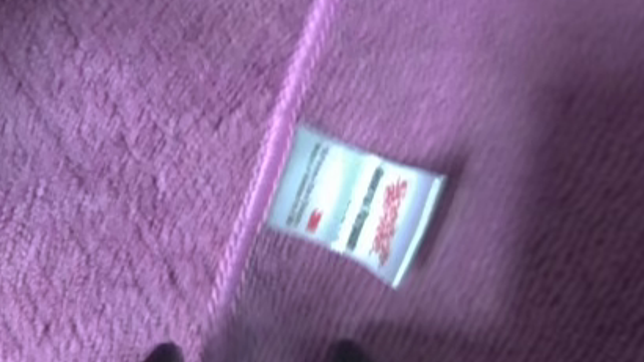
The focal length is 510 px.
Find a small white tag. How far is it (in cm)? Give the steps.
Location: (354, 203)
Opposite edges: (280, 182), (423, 233)
Size in pixels = sqrt((423 - 280)^2 + (233 - 182)^2) = 152 px
Real size ≈ 3.3 cm
Depth = focal length * real size / size in pixels = 510 * 3.3 / 152 = 11.1 cm
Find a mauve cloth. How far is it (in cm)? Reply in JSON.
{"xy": [40, 77], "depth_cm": 11.0}
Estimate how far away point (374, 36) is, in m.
0.110
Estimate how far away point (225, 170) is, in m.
0.111
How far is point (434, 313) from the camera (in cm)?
11.2
